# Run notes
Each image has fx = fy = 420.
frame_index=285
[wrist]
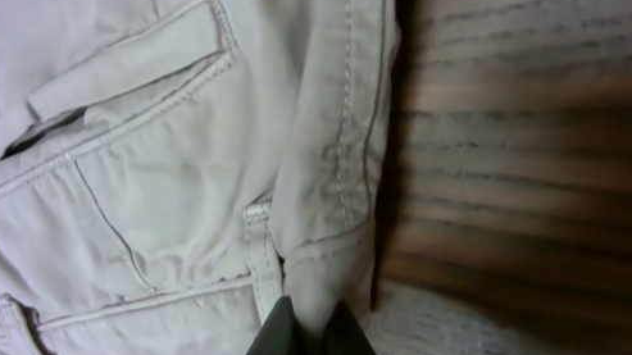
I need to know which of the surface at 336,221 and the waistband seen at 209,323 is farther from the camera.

As for the surface at 336,221 and the waistband seen at 209,323, the farther away is the waistband seen at 209,323.

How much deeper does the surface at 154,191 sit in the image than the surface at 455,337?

Subtracting the depth of the surface at 455,337 from that of the surface at 154,191 gives 2.5 cm.

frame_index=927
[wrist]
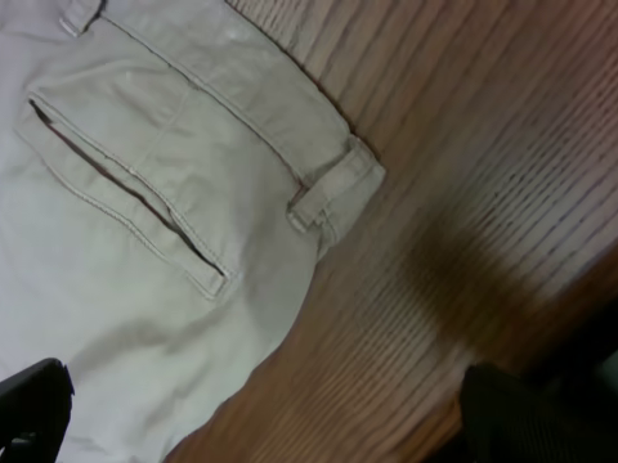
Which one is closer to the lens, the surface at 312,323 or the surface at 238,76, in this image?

For the surface at 312,323 versus the surface at 238,76, closer to the camera is the surface at 238,76.

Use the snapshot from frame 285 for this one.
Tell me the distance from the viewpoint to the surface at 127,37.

The estimated depth of the surface at 127,37 from the camera is 12.6 cm.

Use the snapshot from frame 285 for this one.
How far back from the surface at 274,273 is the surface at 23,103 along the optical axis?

The surface at 23,103 sits deeper in the scene than the surface at 274,273, by 3.3 cm.

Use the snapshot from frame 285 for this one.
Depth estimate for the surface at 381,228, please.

In camera coordinates, the surface at 381,228 has a depth of 10.9 cm.

